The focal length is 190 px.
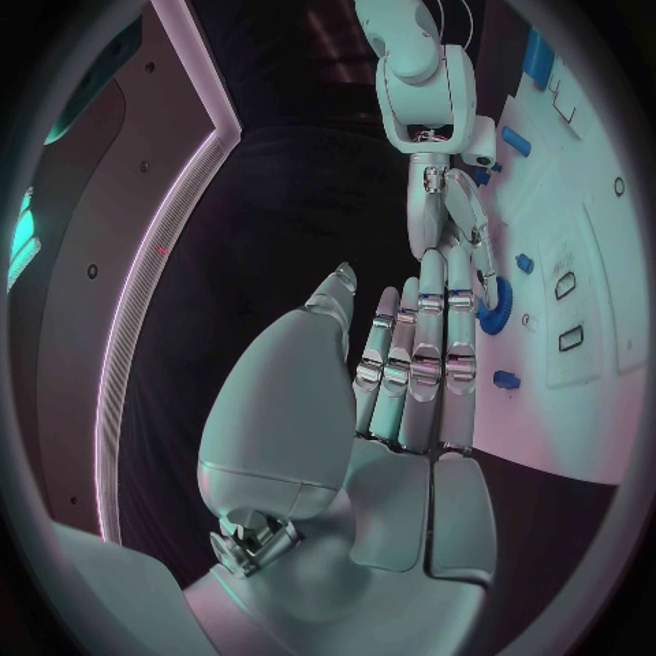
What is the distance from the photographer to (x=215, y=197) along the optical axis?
0.957 m

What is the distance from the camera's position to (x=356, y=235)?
687 millimetres

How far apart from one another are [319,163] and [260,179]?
0.354 metres

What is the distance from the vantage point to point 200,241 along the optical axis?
867 millimetres

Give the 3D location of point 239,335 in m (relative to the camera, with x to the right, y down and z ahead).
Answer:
(-0.352, 0.017, 0.667)

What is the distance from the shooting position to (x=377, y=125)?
82.9 centimetres

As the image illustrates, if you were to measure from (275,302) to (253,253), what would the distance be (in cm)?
24.6

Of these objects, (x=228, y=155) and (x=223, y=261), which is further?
(x=228, y=155)

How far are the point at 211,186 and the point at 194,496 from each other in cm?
149.8

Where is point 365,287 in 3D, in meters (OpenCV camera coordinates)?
(0.121, -0.118, 0.632)

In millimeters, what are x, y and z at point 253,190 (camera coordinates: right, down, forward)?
(-437, -632, 883)

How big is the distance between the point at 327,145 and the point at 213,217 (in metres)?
0.746

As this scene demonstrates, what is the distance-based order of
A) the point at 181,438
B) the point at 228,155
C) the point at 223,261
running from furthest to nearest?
the point at 228,155 > the point at 223,261 > the point at 181,438

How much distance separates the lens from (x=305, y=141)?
92.4 cm

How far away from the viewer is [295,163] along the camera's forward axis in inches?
34.41

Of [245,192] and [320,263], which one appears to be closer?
[320,263]

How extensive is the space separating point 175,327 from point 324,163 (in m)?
1.026

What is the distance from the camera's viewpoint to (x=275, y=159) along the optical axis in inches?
36.63

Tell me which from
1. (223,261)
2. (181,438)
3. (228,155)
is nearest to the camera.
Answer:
(181,438)

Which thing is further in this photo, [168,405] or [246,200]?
[246,200]

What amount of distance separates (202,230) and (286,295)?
735 millimetres

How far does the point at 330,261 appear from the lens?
26.71 inches

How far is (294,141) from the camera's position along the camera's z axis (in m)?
0.950
